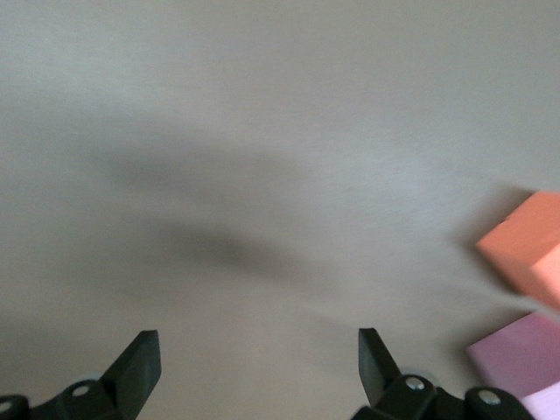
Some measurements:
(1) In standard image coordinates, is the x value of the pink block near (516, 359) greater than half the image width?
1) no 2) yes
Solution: 2) yes
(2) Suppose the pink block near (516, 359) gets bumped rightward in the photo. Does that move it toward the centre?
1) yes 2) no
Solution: 2) no
